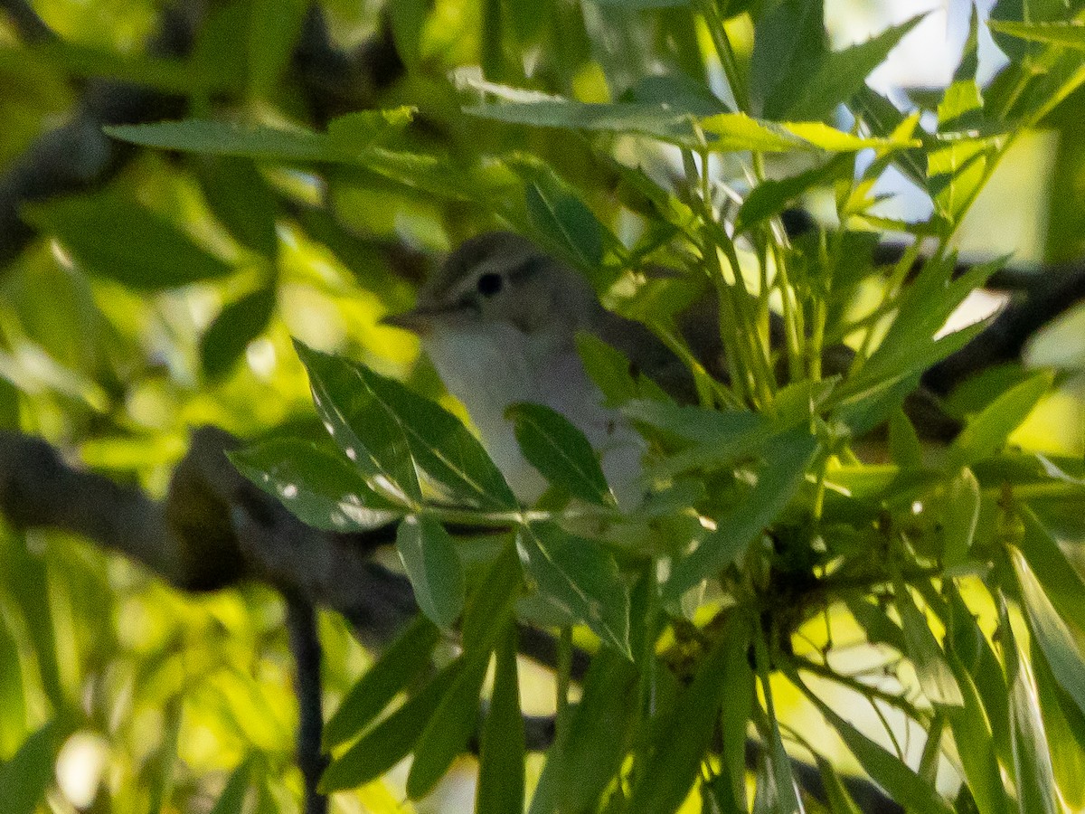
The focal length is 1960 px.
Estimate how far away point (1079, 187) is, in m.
0.288
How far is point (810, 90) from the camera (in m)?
0.207
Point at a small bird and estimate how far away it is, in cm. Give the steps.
Pixel: (536, 353)
Edge pixels: (419, 300), (944, 430)
Apparent size = sqrt((944 - 419)^2 + (430 - 300)^2) = 541 px
Physical size: about 9.5 cm
Depth = focal length * physical size / apparent size = 1960 * 9.5 / 541 = 34.4 cm
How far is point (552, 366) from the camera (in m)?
0.340
